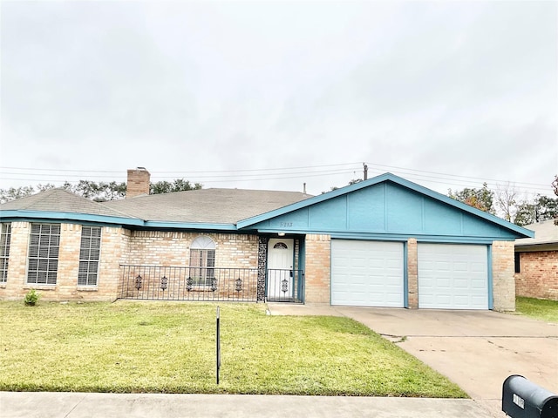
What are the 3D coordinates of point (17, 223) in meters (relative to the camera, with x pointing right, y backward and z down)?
(-8.05, -10.87, 0.44)

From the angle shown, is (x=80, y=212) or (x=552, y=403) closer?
(x=552, y=403)

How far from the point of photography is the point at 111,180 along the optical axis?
44156 mm

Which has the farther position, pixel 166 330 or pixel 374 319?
pixel 374 319

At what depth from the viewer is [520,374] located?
5211 millimetres

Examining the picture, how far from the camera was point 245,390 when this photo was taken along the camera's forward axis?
419cm

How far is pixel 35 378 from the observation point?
14.3 feet

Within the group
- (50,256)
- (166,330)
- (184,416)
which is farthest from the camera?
(50,256)

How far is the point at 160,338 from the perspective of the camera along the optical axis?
656 cm

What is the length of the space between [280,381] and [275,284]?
345 inches

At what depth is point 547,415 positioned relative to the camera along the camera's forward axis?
2.35 m

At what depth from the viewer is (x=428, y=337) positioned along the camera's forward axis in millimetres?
7488

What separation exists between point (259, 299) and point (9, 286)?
7.67 meters

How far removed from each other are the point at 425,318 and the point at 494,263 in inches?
171

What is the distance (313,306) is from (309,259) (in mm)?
1519

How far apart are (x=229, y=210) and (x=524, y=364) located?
34.9 ft

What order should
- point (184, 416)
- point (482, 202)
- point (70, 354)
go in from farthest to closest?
point (482, 202) > point (70, 354) > point (184, 416)

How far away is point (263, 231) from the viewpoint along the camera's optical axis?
468 inches

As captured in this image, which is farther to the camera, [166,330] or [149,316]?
[149,316]

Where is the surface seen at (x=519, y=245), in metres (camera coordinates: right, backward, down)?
(11.82, -17.41, 1.78)

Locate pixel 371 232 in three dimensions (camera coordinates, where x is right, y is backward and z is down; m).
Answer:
(3.16, -12.05, 0.79)

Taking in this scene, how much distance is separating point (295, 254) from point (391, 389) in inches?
359

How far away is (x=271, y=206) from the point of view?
49.9 feet
